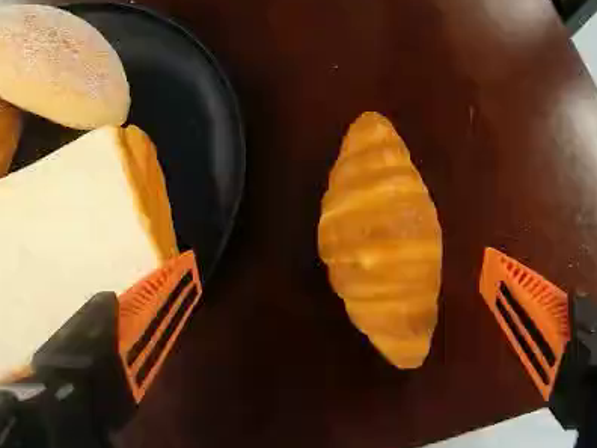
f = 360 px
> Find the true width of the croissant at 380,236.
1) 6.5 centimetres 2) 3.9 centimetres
1) 6.5 centimetres
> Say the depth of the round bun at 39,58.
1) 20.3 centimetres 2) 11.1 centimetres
1) 20.3 centimetres
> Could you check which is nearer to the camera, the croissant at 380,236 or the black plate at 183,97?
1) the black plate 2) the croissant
2) the croissant
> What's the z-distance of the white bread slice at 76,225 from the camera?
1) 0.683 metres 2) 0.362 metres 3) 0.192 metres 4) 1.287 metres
3) 0.192 metres
